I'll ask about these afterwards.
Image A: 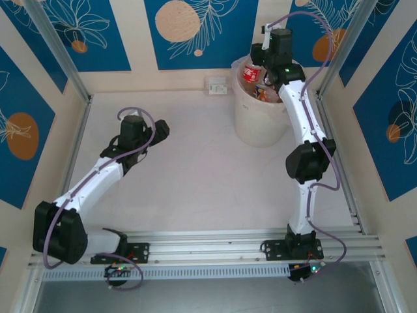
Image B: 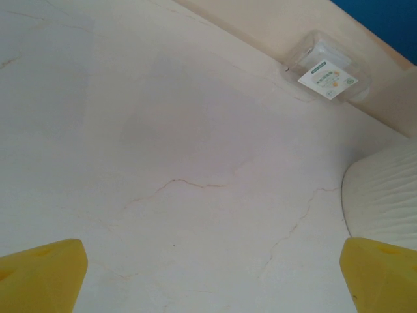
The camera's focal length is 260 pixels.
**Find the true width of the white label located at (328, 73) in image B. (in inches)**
approximately 2.3 inches

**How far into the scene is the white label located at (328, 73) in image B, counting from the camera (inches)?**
approximately 17.4 inches

